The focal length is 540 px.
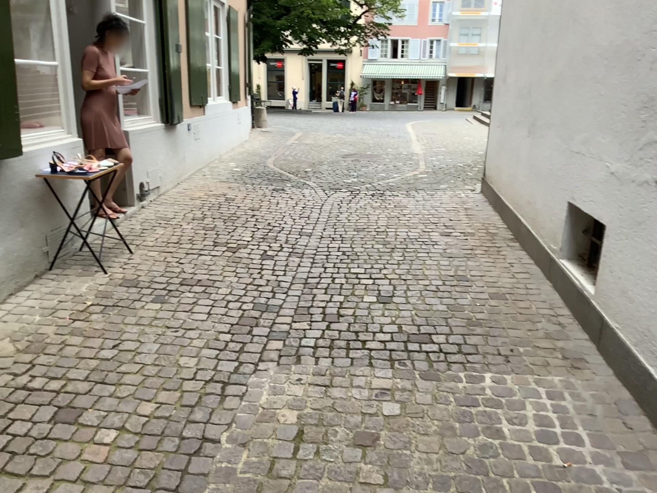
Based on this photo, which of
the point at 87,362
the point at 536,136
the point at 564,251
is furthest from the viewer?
the point at 536,136

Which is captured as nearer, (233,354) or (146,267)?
(233,354)

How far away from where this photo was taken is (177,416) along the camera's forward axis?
226 centimetres

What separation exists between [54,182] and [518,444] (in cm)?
315

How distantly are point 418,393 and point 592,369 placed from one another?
0.88 m

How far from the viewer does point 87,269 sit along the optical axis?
3.74 metres

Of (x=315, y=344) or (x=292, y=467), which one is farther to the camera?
(x=315, y=344)

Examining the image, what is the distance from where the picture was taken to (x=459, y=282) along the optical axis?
364 centimetres

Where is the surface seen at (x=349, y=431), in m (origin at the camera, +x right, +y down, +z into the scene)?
(0.10, 0.74, 2.17)

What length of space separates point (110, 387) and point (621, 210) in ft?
7.88

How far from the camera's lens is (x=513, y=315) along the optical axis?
10.3 ft

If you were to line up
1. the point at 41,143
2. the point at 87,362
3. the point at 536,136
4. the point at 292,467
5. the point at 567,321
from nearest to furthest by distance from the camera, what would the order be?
the point at 292,467 < the point at 87,362 < the point at 567,321 < the point at 41,143 < the point at 536,136

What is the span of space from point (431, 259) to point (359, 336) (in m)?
1.36

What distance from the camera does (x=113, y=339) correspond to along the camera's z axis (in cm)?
284

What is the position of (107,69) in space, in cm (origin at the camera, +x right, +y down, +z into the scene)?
(-176, -145, 444)

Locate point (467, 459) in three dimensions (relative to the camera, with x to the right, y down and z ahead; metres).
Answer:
(0.53, 0.78, 2.01)

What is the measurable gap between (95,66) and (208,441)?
350 centimetres

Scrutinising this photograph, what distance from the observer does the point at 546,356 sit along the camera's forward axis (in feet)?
8.87

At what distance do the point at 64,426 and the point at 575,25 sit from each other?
346 cm

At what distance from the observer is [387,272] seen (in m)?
3.84

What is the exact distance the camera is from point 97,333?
114 inches

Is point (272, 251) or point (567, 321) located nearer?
point (567, 321)

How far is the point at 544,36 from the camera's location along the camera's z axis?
13.1 ft
